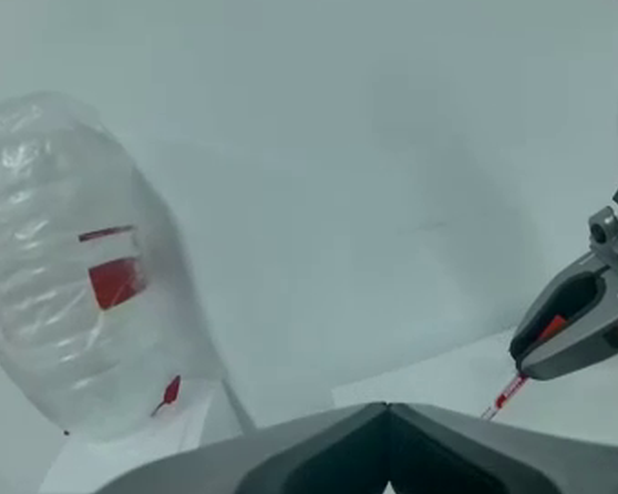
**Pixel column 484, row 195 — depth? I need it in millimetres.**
~573 millimetres

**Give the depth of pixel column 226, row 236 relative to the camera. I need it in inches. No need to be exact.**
~21 inches

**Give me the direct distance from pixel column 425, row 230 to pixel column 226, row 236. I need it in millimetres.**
~413 millimetres

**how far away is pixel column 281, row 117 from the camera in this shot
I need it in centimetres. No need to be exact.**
~52 centimetres

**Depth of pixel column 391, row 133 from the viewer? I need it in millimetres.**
~539 millimetres

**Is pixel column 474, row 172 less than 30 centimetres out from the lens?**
Nope

